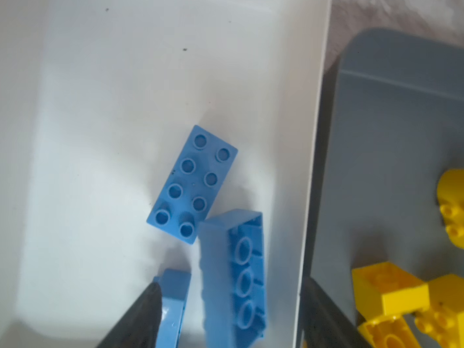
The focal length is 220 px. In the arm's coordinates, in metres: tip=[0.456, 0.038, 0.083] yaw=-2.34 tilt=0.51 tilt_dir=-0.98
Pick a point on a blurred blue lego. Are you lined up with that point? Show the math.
Blurred blue lego: pixel (232, 280)
Spot straight below the gripper: (223, 267)
Gap right in the picture ≈ 0.006 m
Gap up in the picture ≈ -0.009 m
Picture right, in the arm's axes = (cos(yaw), sin(yaw)) = (cos(-2.34), sin(-2.34)) = (-0.696, -0.718)
Picture up, in the arm's axes = (-sin(yaw), cos(yaw)) = (0.718, -0.696)
Move = gap right × picture right + gap up × picture up = 0.006 × (-0.696, -0.718) + (-0.009) × (0.718, -0.696) = (-0.011, 0.002) m
Goal = tip + move = (0.456, 0.038) + (-0.011, 0.002) = (0.445, 0.040) m
Distance to move = √((-0.011)² + 0.002²) = 0.011 m
Lined up (within 0.02 m)? 0.011 < 0.02, so yes
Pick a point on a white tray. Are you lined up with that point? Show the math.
White tray: pixel (93, 100)
Spot straight below the gripper: (223, 267)
Gap right in the picture ≈ -0.085 m
Gap up in the picture ≈ 0.095 m
Picture right, in the arm's axes = (cos(yaw), sin(yaw)) = (cos(-2.34), sin(-2.34)) = (-0.696, -0.718)
Picture up, in the arm's axes = (-sin(yaw), cos(yaw)) = (0.718, -0.696)
Move = gap right × picture right + gap up × picture up = -0.085 × (-0.696, -0.718) + 0.095 × (0.718, -0.696) = (0.127, -0.005) m
Goal = tip + move = (0.456, 0.038) + (0.127, -0.005) = (0.583, 0.033) m
Distance to move = √(0.127² + (-0.005)²) = 0.127 m
Lined up (within 0.02 m)? 0.127 ≥ 0.02, so no
